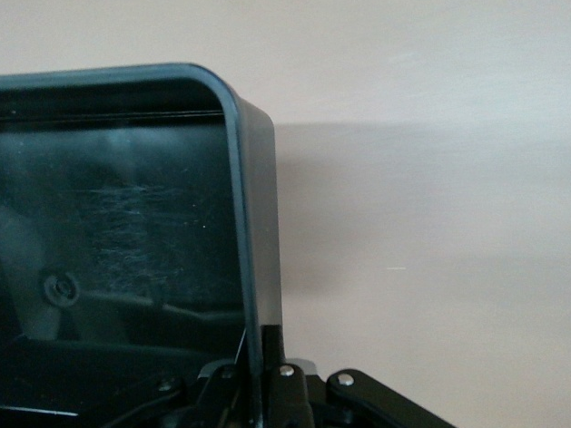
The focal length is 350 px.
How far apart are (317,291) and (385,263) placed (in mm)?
58

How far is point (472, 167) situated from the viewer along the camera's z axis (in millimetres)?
250

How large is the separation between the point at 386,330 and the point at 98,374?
0.681ft

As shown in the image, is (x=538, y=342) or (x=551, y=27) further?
(x=538, y=342)

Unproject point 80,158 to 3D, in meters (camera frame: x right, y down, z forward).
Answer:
(-0.119, -0.032, 0.203)

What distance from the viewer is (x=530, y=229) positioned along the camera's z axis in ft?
0.828

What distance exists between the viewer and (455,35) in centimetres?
23.6

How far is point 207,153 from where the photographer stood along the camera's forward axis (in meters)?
0.192

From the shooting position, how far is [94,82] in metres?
0.099

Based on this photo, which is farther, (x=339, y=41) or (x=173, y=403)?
(x=339, y=41)

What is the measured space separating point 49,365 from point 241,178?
0.703ft

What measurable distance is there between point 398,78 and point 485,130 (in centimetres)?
7.1

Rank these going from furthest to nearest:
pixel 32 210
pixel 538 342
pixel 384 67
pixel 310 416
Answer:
pixel 538 342, pixel 384 67, pixel 32 210, pixel 310 416

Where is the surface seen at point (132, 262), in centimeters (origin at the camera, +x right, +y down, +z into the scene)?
(-9.5, 3.0, 21.9)

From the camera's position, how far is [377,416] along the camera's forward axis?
93mm

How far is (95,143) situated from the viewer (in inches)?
7.84

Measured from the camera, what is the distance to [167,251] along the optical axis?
8.42 inches

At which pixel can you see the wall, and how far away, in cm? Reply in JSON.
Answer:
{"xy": [308, 225], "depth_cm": 27.1}
